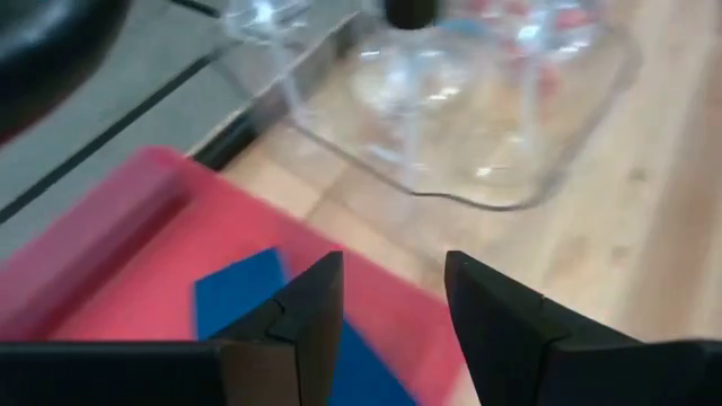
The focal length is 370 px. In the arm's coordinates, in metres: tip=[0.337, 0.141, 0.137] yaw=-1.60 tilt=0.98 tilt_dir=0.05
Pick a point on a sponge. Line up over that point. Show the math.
Sponge: pixel (244, 287)
Going straight down, the gripper lands at: (410, 375)
Gap right in the image: about -0.109 m
Gap up in the image: about 0.053 m
Image right, in the arm's axes = (cos(yaw), sin(yaw)) = (cos(-1.60), sin(-1.60)) = (-0.029, -1.000)
Image up, in the arm's axes = (-sin(yaw), cos(yaw)) = (1.000, -0.029)
Move = gap right * image right + gap up * image up = -0.109 * (-0.029, -1.000) + 0.053 * (1.000, -0.029) = (0.056, 0.107) m
Target = tip + move = (0.337, 0.141) + (0.056, 0.107) = (0.393, 0.248) m
Length of the move = sqrt(0.056^2 + 0.107^2) = 0.121 m
Already lined up (within 0.02 m)? 0.121 >= 0.02, so no
